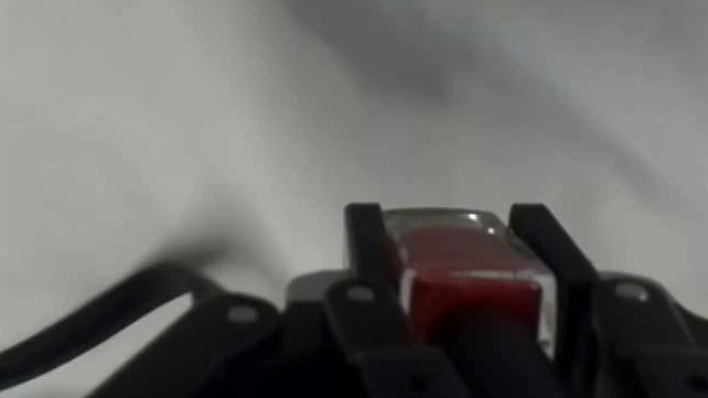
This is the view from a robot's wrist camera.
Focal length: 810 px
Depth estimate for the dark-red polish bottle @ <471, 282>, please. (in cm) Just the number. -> 14.4
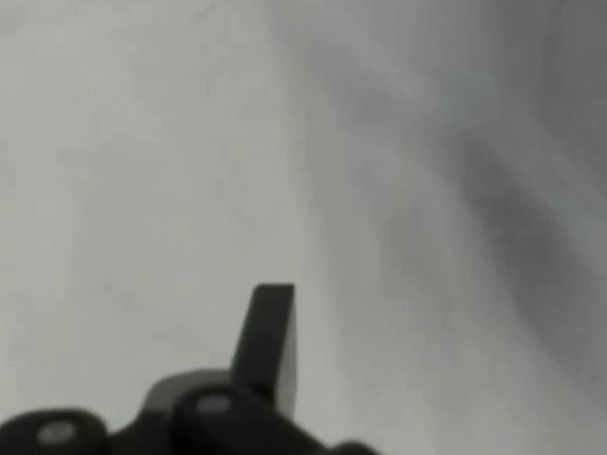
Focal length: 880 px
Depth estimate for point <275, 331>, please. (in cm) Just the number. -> 13.9
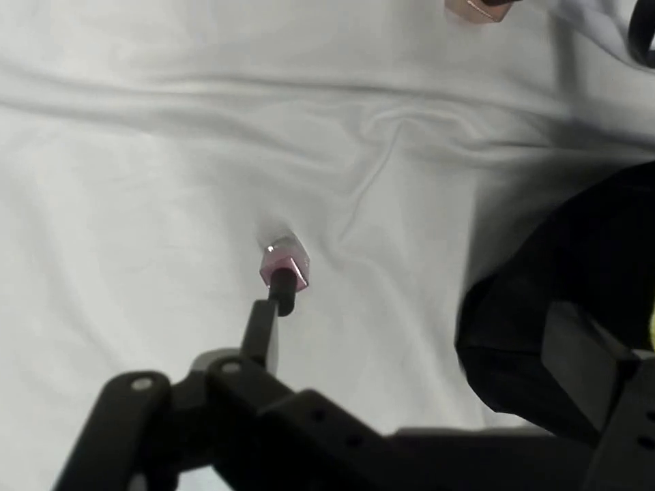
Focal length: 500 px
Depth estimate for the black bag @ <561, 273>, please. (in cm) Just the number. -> 28.9
